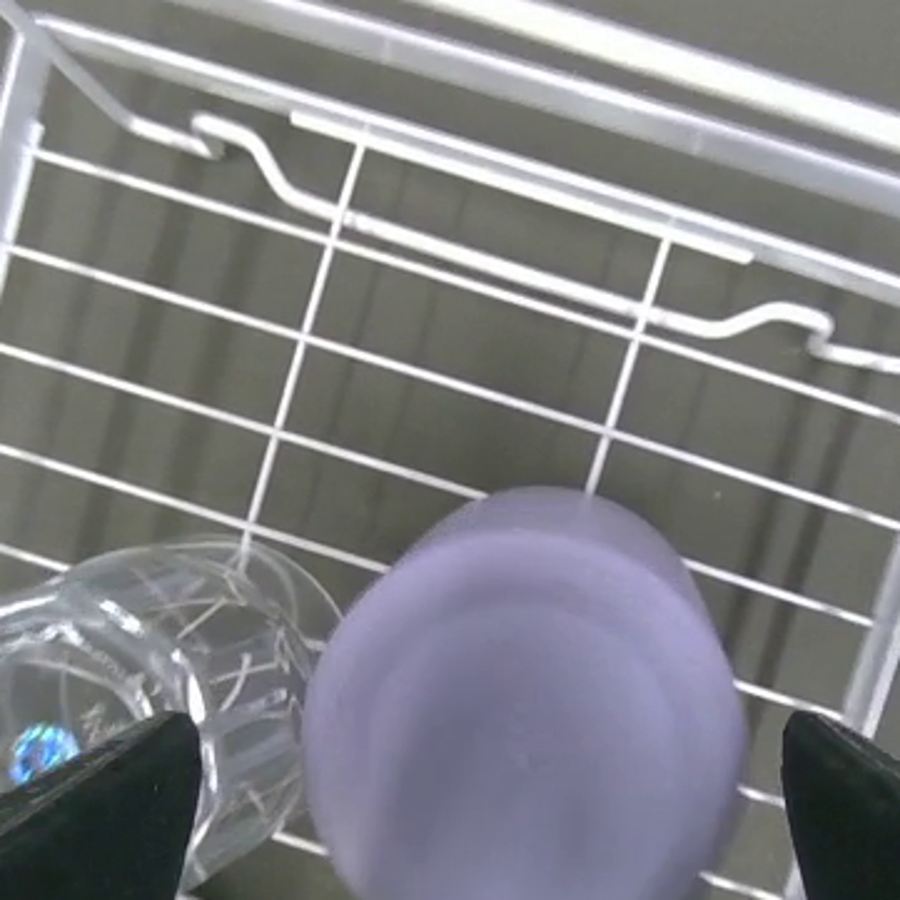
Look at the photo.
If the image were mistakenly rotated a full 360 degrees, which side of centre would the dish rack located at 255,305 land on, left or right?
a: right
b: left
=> b
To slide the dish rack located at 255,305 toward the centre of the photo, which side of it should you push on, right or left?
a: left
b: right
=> a
